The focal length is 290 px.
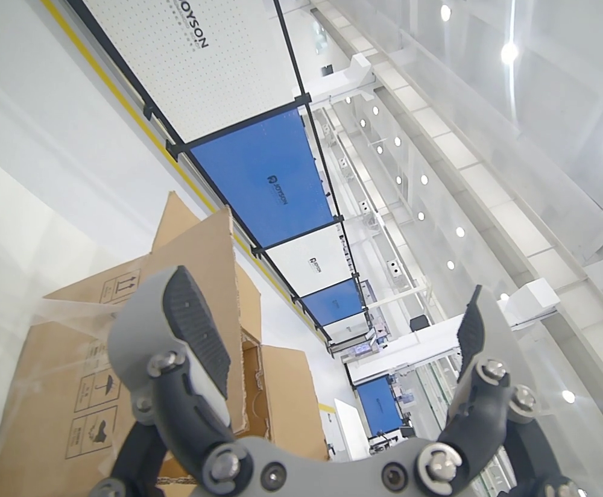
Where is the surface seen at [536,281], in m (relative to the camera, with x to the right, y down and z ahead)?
(6.053, 0.823, 6.653)

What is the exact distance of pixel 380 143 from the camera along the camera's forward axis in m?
11.54

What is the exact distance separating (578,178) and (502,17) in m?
4.37

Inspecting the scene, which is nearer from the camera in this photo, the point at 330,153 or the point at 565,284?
the point at 565,284

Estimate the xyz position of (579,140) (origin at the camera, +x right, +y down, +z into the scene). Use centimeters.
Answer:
(644.4, -259.0, 592.1)

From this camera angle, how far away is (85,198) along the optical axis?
139.5 centimetres

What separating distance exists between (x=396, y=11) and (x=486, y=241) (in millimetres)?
8259

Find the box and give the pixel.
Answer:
(93, 390)

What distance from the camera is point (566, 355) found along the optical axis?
6.59m

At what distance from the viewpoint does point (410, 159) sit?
416.84 inches

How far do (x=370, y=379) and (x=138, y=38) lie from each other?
856.1cm

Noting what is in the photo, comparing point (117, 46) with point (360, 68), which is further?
point (360, 68)

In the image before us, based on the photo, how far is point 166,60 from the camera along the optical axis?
79.73 inches

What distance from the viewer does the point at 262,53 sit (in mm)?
2094

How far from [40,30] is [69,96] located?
33.8cm

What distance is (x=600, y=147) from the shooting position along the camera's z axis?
5.55 meters

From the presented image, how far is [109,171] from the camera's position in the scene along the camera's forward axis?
1645 mm

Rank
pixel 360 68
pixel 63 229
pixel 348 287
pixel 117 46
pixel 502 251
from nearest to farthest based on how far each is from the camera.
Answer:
pixel 63 229 < pixel 117 46 < pixel 348 287 < pixel 502 251 < pixel 360 68
